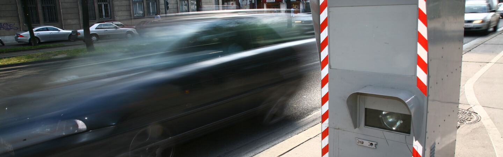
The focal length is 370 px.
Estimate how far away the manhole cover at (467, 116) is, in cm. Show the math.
Opposite edges: (457, 118), (480, 118)
Real size: about 30.5 cm
Size in the image = 480 - 457 = 23 px
Distance from the camera = focal length * real size / size in the image = 370 * 30.5 / 23 = 490.7 cm
